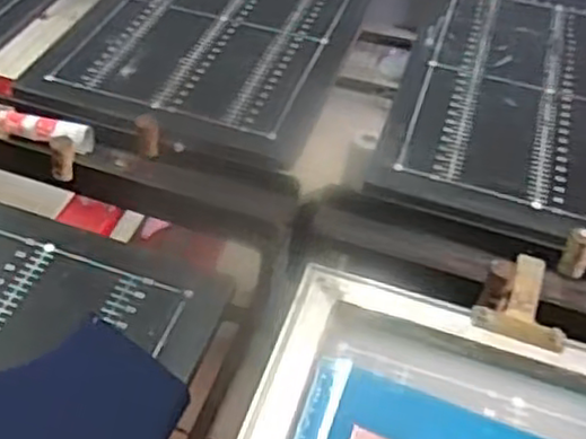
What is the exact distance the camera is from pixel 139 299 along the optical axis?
0.76m

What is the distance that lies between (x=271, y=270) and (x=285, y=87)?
1.087 ft

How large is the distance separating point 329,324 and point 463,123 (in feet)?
1.25

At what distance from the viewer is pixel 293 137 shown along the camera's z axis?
3.209 ft

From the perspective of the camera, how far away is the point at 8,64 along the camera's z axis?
1015mm

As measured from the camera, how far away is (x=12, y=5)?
1.12 meters

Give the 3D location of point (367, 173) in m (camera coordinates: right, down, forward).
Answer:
(0.081, -0.055, 0.910)

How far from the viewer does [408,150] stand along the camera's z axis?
0.95 metres

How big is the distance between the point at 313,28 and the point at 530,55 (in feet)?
1.00

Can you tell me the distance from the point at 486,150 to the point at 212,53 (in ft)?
1.27

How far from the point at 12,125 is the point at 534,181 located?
2.016ft

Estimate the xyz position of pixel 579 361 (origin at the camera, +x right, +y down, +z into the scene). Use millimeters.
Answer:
(246, 123, 726)

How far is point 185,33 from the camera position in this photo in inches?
43.28

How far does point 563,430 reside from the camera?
71.7cm

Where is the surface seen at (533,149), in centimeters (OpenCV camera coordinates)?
(28.6, -8.8, 98.4)

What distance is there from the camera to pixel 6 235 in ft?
2.60

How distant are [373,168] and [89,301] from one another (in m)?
0.36

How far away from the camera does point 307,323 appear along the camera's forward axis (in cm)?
73.1
